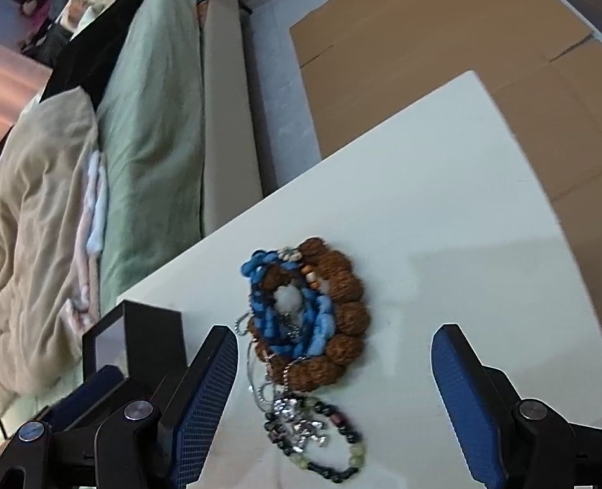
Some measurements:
The range from the camera to the spot at 498,91 is 65 centimetres.
Along the camera's viewing axis, the spot at 184,207 is 64 centimetres out.
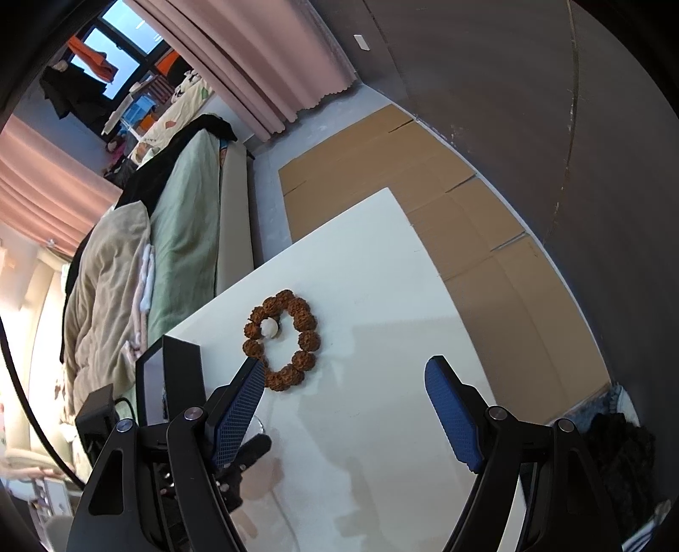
The range from the camera to the spot at 378,207 is 24 centimetres.
Along the camera's viewing axis, the spot at 543,228 is 49 centimetres out.
